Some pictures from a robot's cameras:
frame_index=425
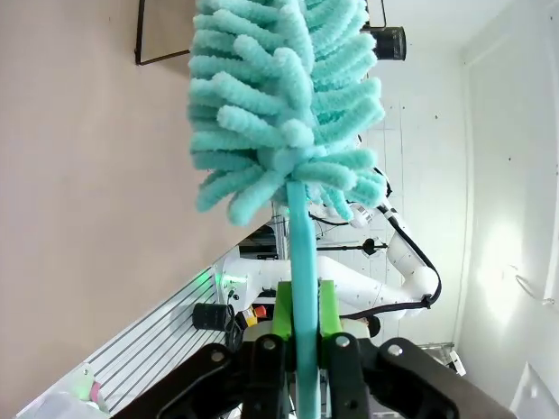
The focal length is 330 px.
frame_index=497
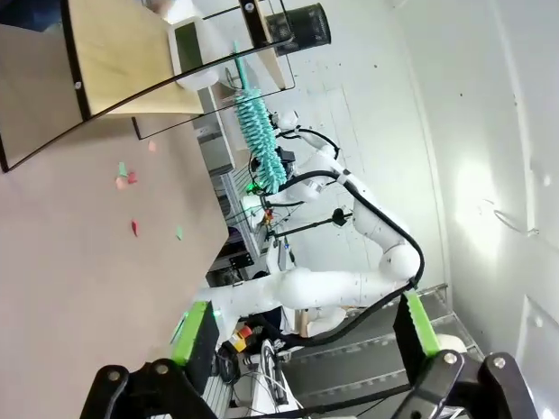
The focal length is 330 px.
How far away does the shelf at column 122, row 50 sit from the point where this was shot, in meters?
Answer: 0.35 m
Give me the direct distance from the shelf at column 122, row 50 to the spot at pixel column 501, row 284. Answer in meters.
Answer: 3.14 m
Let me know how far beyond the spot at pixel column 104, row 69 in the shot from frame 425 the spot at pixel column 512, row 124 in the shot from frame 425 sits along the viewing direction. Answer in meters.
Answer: 1.89 m
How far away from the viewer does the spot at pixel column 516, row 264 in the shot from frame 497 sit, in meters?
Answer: 2.12 m
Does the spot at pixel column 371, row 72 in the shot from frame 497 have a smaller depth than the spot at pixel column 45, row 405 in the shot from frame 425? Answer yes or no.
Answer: no
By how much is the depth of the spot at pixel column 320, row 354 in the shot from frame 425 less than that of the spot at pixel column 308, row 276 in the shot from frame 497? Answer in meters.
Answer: 0.82 m
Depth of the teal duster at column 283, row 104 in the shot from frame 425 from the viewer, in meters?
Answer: 0.12 m
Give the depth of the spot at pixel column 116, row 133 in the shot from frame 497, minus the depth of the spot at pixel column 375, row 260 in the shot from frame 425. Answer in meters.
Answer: -3.05 m
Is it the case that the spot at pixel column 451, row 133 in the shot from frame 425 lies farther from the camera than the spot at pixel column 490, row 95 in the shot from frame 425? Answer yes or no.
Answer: yes
